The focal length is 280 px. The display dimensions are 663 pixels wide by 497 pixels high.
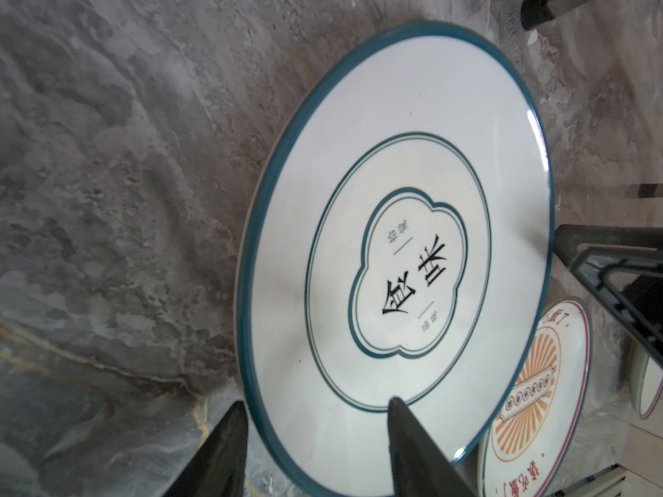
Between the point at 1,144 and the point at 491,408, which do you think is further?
the point at 491,408

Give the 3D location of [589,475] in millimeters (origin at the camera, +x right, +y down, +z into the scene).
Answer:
(366, 302, 407)

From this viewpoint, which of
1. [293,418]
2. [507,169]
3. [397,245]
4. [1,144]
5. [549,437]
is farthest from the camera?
[549,437]

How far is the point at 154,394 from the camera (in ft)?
0.297

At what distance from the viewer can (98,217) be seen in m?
0.078

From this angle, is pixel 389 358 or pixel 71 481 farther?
pixel 389 358

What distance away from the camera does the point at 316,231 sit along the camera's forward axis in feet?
0.339

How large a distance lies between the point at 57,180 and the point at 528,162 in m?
0.209

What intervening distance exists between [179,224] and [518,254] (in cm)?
18.8

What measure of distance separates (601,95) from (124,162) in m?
0.345

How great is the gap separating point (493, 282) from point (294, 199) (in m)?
0.141

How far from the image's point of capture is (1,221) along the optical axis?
6.7cm

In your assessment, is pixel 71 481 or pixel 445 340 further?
pixel 445 340

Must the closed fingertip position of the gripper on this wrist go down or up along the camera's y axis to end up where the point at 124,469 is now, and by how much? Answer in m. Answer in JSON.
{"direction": "down", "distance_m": 0.017}

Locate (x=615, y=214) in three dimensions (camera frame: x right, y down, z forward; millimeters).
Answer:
(297, -33, 307)

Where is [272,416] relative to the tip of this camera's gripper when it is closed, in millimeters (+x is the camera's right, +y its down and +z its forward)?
(-17, 4, 4)

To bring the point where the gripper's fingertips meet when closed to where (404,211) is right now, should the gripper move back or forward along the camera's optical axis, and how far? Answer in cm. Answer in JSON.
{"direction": "forward", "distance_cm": 3.7}

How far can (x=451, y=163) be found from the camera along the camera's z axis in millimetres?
141

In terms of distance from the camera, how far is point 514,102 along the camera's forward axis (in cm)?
14.6

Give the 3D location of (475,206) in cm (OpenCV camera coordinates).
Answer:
(7.8, -2.2, 15.7)

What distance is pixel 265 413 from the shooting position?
95 mm

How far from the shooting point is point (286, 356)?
0.101 m

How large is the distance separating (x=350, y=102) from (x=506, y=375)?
18.5cm

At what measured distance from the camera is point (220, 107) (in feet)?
0.301

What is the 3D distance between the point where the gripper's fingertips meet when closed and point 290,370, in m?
0.017

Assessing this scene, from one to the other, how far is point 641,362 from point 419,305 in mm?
451

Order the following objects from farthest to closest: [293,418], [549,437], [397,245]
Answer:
[549,437] → [397,245] → [293,418]
